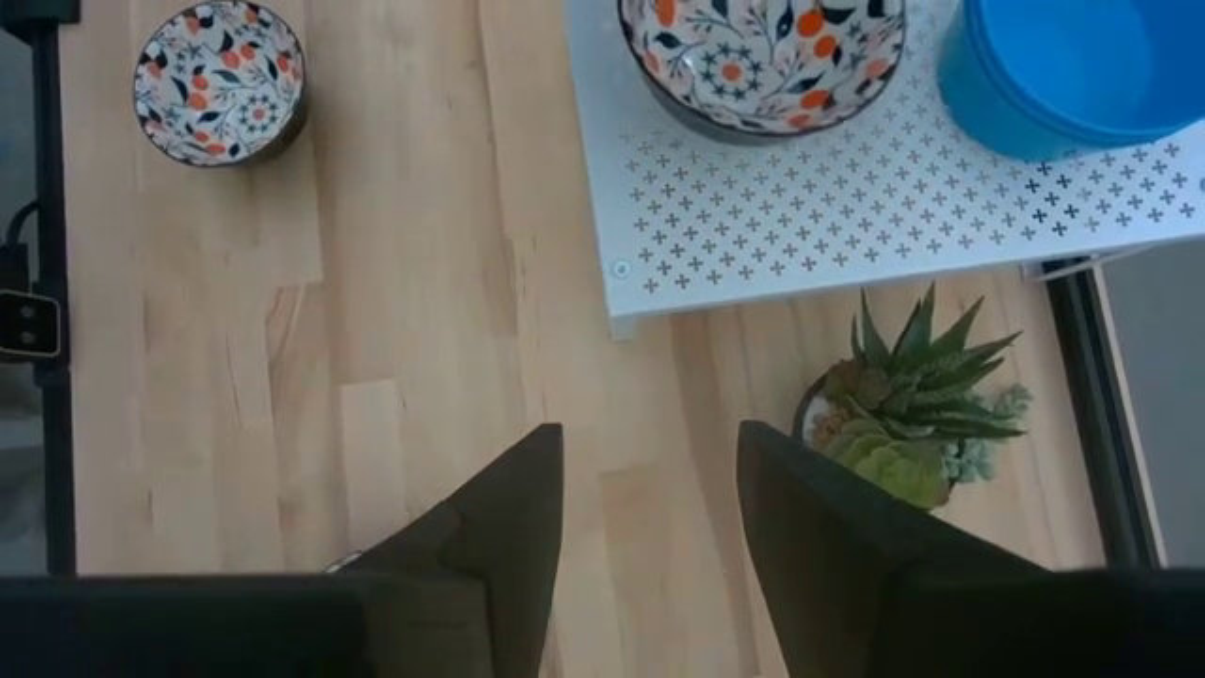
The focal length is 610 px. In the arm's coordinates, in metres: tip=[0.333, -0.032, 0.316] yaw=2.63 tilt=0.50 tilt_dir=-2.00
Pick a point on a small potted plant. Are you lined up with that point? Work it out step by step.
Small potted plant: at (893, 415)
Spot straight below the gripper: (633, 434)
Error right in the image ~ 0.146 m
Error up in the image ~ 0.011 m
Image right, in the arm's axes = (cos(yaw), sin(yaw)) = (cos(2.63), sin(2.63)) = (-0.872, 0.490)
Image up, in the arm's axes = (-sin(yaw), cos(yaw)) = (-0.490, -0.872)
Move = error right * image right + error up * image up = 0.146 * (-0.872, 0.490) + 0.011 * (-0.490, -0.872) = (-0.133, 0.062) m
Target = tip + move = (0.333, -0.032) + (-0.133, 0.062) = (0.200, 0.030) m
Length of the move = sqrt((-0.133)**2 + 0.062**2) = 0.147 m
Lined up (within 0.02 m)? 0.147 >= 0.02, so no
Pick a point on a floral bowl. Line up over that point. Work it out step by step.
Floral bowl: at (767, 66)
Spot straight below the gripper: (633, 434)
Error right in the image ~ 0.066 m
Error up in the image ~ 0.181 m
Image right, in the arm's axes = (cos(yaw), sin(yaw)) = (cos(2.63), sin(2.63)) = (-0.872, 0.490)
Image up, in the arm's axes = (-sin(yaw), cos(yaw)) = (-0.490, -0.872)
Move = error right * image right + error up * image up = 0.066 * (-0.872, 0.490) + 0.181 * (-0.490, -0.872) = (-0.146, -0.125) m
Target = tip + move = (0.333, -0.032) + (-0.146, -0.125) = (0.187, -0.157) m
Length of the move = sqrt((-0.146)**2 + (-0.125)**2) = 0.192 m
Lined up to begin with (within 0.02 m)? 0.192 >= 0.02, so no
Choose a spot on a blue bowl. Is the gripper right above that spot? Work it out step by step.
Blue bowl: at (1068, 78)
Spot straight below the gripper: (633, 434)
Error right in the image ~ 0.216 m
Error up in the image ~ 0.175 m
Image right, in the arm's axes = (cos(yaw), sin(yaw)) = (cos(2.63), sin(2.63)) = (-0.872, 0.490)
Image up, in the arm's axes = (-sin(yaw), cos(yaw)) = (-0.490, -0.872)
Move = error right * image right + error up * image up = 0.216 * (-0.872, 0.490) + 0.175 * (-0.490, -0.872) = (-0.274, -0.047) m
Target = tip + move = (0.333, -0.032) + (-0.274, -0.047) = (0.059, -0.079) m
Length of the move = sqrt((-0.274)**2 + (-0.047)**2) = 0.278 m
Lined up (within 0.02 m)? 0.278 >= 0.02, so no
